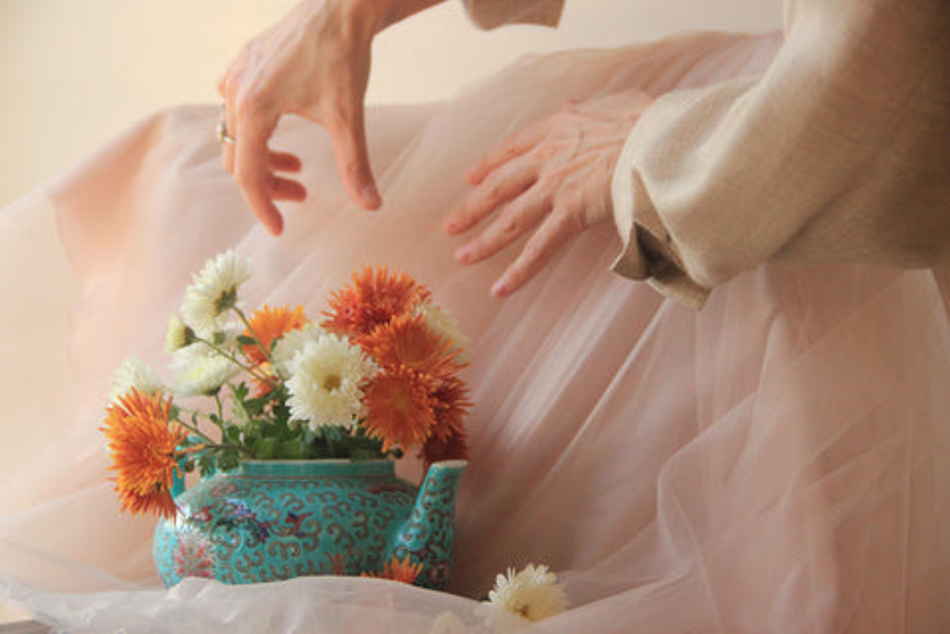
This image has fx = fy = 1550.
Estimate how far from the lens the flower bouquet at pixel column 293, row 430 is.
Roughly 934 millimetres.
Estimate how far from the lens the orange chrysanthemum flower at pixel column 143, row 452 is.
Roughly 887 millimetres.
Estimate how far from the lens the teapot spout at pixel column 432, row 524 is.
Roughly 889 millimetres.
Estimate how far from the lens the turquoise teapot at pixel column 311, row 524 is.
Roughly 878 millimetres.
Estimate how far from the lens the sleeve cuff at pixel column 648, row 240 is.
Roughly 725 millimetres.
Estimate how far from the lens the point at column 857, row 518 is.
Roughly 817 millimetres.
